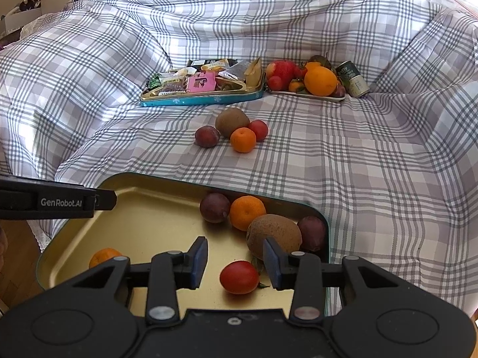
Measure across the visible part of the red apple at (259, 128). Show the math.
Actual size ≈ 3.5 cm
Edge pixels: (253, 120), (265, 137)
Apparent size = √((265 - 253)² + (137 - 120)²) = 21 px
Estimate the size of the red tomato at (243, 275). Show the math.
Actual size ≈ 3.5 cm
Edge pixels: (224, 288), (255, 268)
Apparent size = √((255 - 224)² + (288 - 268)²) = 37 px
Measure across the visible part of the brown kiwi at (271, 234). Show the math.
Actual size ≈ 5.6 cm
Edge pixels: (247, 240), (299, 229)
Apparent size = √((299 - 247)² + (240 - 229)²) = 53 px
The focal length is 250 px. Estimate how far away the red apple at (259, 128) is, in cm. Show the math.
Depth = focal length × actual size / apparent size = 250 × 3.5 / 21 = 41.7 cm
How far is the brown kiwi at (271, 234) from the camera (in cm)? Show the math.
Depth = focal length × actual size / apparent size = 250 × 5.6 / 53 = 26.4 cm
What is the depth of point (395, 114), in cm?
42.5
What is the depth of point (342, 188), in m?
0.307
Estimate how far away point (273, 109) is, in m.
0.495
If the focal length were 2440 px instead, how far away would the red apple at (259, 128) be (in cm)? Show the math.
Depth = focal length × actual size / apparent size = 2440 × 3.5 / 21 = 406.7 cm
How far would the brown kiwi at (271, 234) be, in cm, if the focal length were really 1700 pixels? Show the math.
Depth = focal length × actual size / apparent size = 1700 × 5.6 / 53 = 179.6 cm
